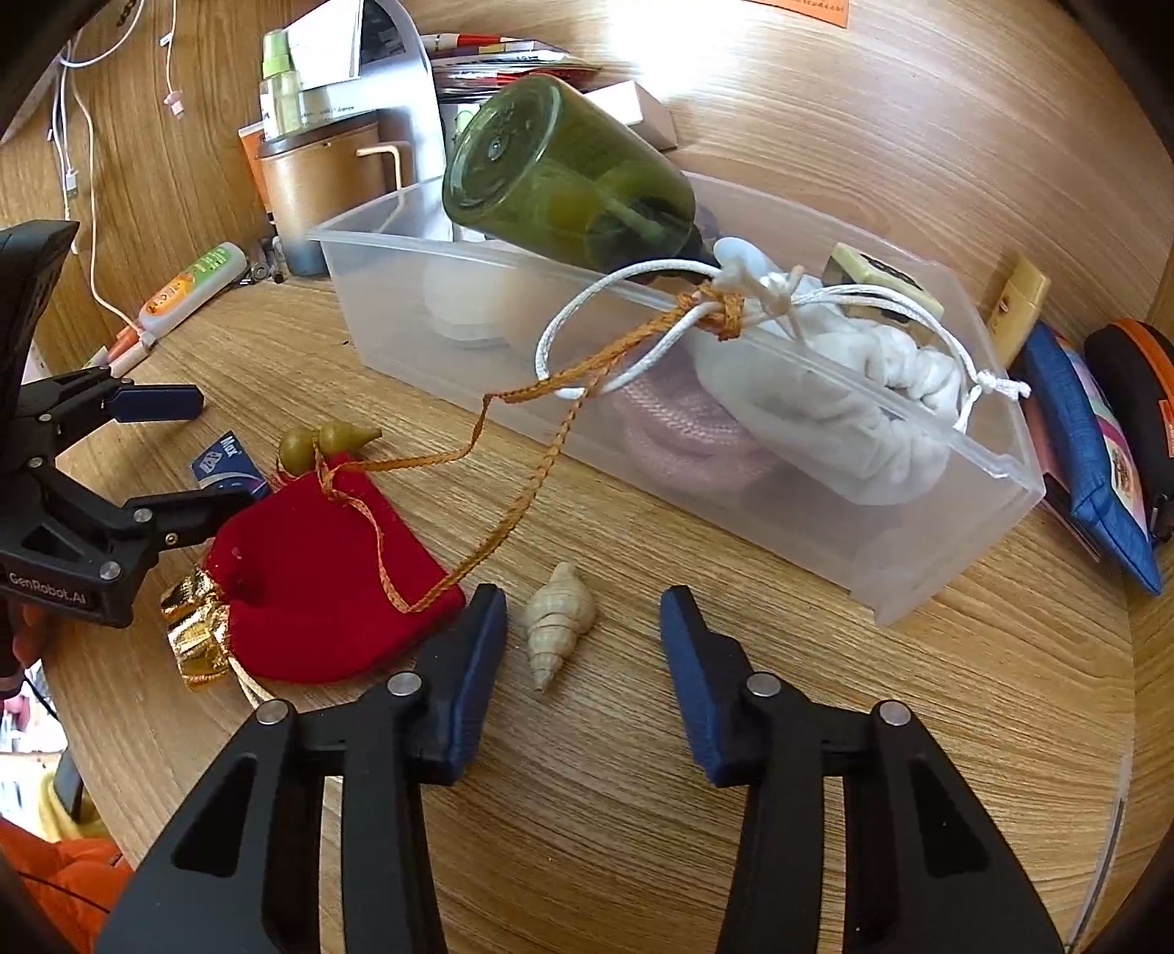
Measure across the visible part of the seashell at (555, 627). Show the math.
Physical size ≈ 1.7 cm
Endpoints: (525, 605), (577, 643)
Apparent size = sqrt((577 - 525)^2 + (643 - 605)^2) = 64 px
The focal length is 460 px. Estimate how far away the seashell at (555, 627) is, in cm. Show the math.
Depth = focal length * physical size / apparent size = 460 * 1.7 / 64 = 12.2 cm
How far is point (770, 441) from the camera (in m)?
0.109
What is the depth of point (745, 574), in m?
0.138
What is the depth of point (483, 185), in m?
0.079
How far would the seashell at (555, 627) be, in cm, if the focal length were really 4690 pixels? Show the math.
Depth = focal length * physical size / apparent size = 4690 * 1.7 / 64 = 124.6 cm
